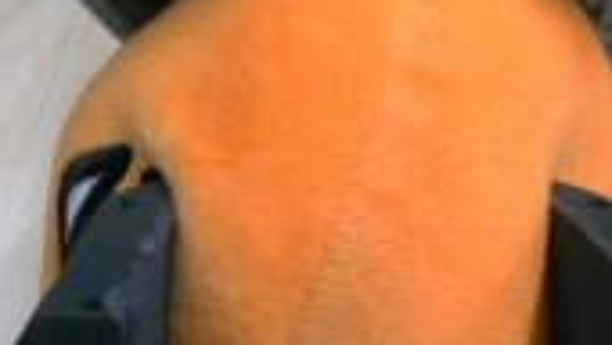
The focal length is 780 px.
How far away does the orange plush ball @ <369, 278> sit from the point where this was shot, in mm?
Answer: about 80 mm
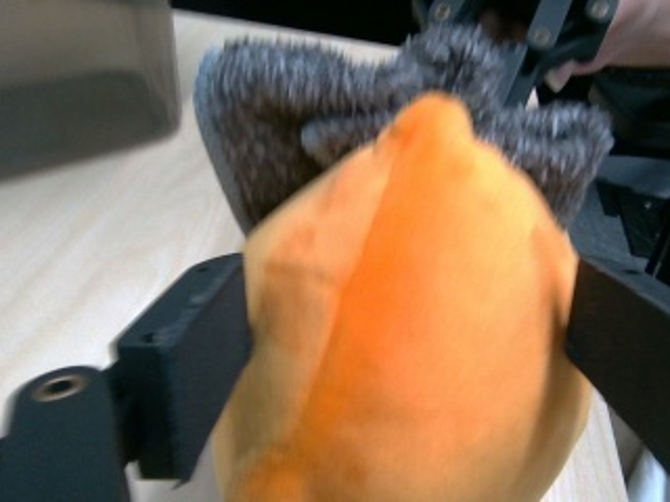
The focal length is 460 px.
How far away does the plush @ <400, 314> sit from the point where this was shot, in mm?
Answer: about 84 mm
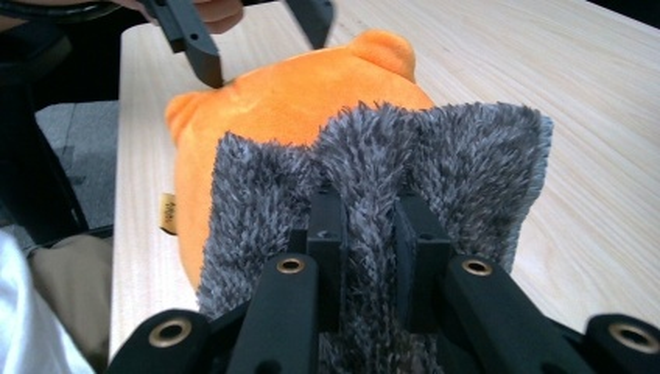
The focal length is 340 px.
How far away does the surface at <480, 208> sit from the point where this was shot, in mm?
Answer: about 95 mm
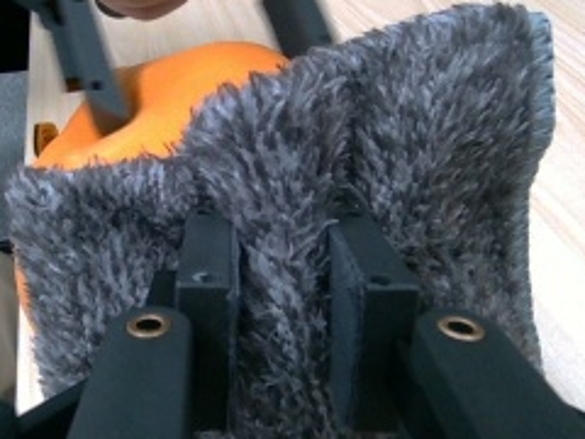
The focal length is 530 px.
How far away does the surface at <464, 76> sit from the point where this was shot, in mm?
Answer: about 96 mm
